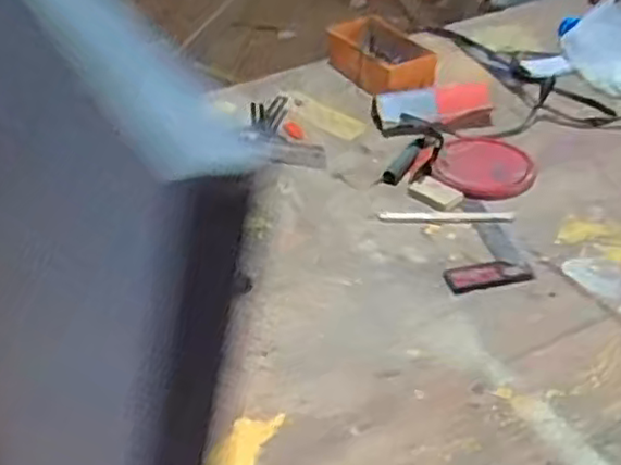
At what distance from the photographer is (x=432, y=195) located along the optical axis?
1.264 meters

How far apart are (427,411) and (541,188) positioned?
545 millimetres

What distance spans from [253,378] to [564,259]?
0.498 m

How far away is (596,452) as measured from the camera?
33.70 inches

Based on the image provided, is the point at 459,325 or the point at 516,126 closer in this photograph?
the point at 459,325

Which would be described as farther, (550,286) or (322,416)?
(550,286)

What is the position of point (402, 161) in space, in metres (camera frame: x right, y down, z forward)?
(0.163, -0.125, 1.342)

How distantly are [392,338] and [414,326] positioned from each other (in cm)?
3.9

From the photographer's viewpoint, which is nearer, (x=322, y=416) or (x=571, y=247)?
(x=322, y=416)

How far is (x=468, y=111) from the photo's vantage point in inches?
57.93

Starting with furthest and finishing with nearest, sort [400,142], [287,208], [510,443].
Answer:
[400,142] > [287,208] > [510,443]

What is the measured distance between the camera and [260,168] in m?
1.344

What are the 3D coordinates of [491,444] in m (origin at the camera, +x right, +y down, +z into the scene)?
(0.204, 0.240, 0.864)

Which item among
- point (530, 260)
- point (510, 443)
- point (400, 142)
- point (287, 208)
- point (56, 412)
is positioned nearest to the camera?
point (510, 443)

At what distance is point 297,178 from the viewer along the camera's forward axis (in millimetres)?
1319

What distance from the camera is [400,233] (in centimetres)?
119.8

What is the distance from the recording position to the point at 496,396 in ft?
3.023

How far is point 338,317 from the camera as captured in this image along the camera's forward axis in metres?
1.041

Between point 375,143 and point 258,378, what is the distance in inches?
24.04

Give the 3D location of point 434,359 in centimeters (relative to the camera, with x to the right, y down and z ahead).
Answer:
(15.8, 16.1, 97.3)

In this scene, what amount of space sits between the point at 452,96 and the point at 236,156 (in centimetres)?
43.7

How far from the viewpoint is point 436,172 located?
131.9 cm

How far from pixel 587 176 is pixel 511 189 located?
0.141m
